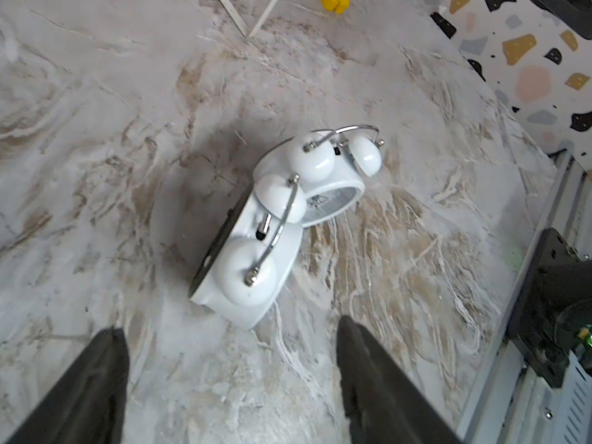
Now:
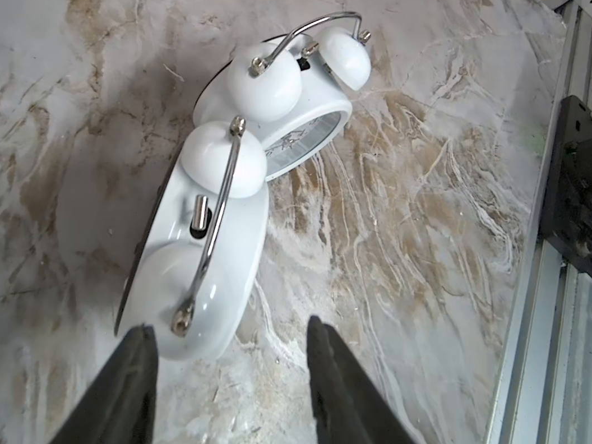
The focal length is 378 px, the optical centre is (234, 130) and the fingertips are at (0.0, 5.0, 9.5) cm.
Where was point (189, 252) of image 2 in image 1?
[257, 244]
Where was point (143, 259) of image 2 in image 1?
[226, 244]
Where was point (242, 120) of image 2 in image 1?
[297, 176]
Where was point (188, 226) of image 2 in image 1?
[255, 230]
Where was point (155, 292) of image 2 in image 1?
[235, 259]
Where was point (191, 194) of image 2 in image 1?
[260, 212]
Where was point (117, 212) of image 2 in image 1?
[189, 223]
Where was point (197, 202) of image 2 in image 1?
[264, 217]
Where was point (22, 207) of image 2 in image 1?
[131, 203]
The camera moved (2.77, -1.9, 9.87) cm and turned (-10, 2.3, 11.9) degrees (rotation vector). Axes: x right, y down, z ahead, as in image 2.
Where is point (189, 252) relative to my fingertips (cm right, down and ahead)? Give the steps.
In image 1: (257, 244)
Lens distortion: small
With the camera's turn undone = (257, 244) rotated by (10, -2.3, -11.9) degrees = (257, 170)
Parallax in y = 170 − 252 = -82 px
Pixels from centre = 170 − 130 = 40 px
Depth = (focal length × move down − pixels from centre × move ahead) ÷ parallax = (378 × (-1.9) − 40 × 9.87) ÷ (-82) = (-718.2 − 394.8) ÷ (-82) = -1113 ÷ (-82) = 13.6 cm
Right of the camera ≈ -1.6 cm
Down from the camera ≈ 4.1 cm
Offset = (right, down, depth) − fingertips = (-1.6, 4.1, 13.6) − (0.0, 5.0, 9.5) = (-1.6, -0.9, 4.1) cm
Between the fingers? no
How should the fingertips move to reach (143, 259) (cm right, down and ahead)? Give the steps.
In image 1: (226, 244)
Lens distortion: small
With the camera's turn undone = (226, 244) rotated by (10, -2.3, -11.9) degrees = (228, 176)
Parallax in x = 228 − 143 = 85 px
Pixels from centre = 228 − 234 = -6 px
Depth = (focal length × move right − pixels from centre × move ahead) ÷ parallax = (378 × 2.77 − (-6) × 9.87) ÷ 85 = (1047.06 − (-59.22)) ÷ 85 = 1106.28 ÷ 85 = 13.0 cm
Right of the camera ≈ -3.2 cm
Down from the camera ≈ 4.2 cm
Offset = (right, down, depth) − fingertips = (-3.2, 4.2, 13.0) − (0.0, 5.0, 9.5) = (-3.2, -0.8, 3.5) cm
Between the fingers? no
